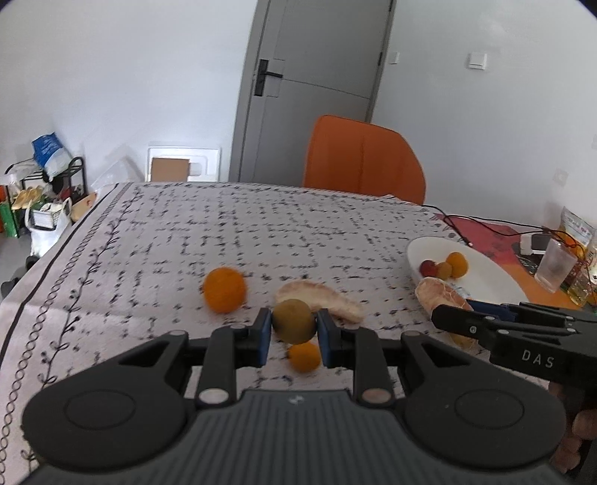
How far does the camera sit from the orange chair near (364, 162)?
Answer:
~88cm
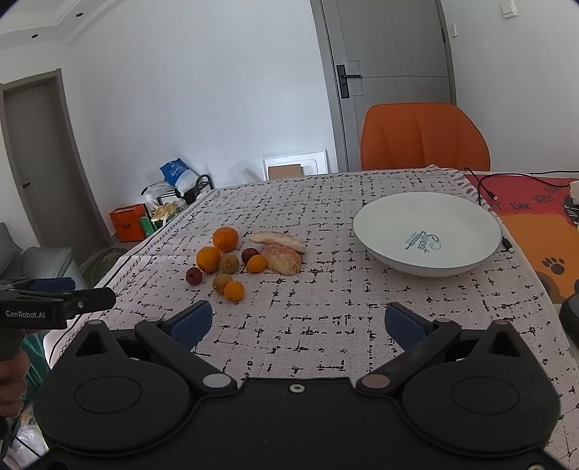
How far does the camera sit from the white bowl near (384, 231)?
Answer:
~38cm
